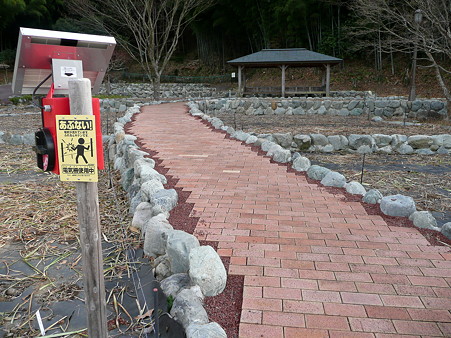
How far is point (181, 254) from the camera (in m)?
2.785
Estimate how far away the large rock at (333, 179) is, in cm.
467.2
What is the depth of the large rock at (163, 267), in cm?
291.8
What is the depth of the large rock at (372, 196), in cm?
408.2
